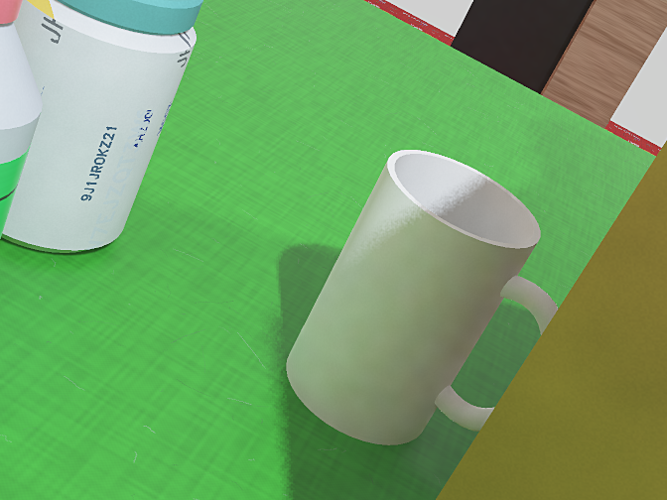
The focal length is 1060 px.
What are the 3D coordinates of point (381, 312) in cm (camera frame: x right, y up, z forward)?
(1.9, -2.5, 41.6)

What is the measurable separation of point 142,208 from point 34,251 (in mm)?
78

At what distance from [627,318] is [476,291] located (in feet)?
0.54

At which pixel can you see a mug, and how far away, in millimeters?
[414,300], 409 millimeters

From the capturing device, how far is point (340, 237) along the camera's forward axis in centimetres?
58.6

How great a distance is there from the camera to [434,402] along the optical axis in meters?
0.45

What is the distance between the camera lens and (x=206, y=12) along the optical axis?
79.8 centimetres

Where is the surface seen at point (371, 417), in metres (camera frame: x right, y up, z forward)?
(0.016, -0.069, 0.436)

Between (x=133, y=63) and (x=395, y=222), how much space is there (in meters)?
0.12

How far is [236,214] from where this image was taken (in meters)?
0.56

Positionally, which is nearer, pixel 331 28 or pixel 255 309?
pixel 255 309

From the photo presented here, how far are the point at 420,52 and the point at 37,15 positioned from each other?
22.80 inches

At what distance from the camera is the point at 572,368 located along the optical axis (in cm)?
25.5

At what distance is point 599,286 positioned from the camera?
0.25 m

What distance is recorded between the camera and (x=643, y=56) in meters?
2.29

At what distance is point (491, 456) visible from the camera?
272 mm
